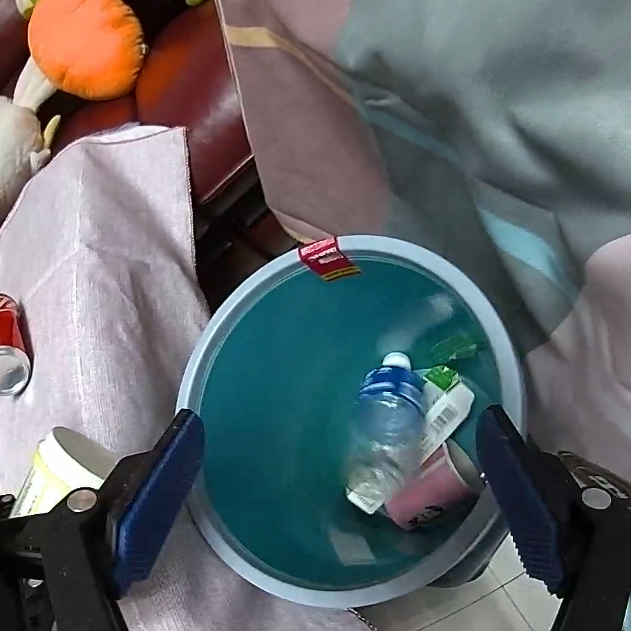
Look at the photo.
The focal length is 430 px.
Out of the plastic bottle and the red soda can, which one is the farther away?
Farther: the plastic bottle
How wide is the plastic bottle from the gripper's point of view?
About 2.6 inches, judging by the image.
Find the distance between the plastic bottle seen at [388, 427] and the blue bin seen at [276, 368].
4.9 inches or so.
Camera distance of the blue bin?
13.9 inches from the camera.
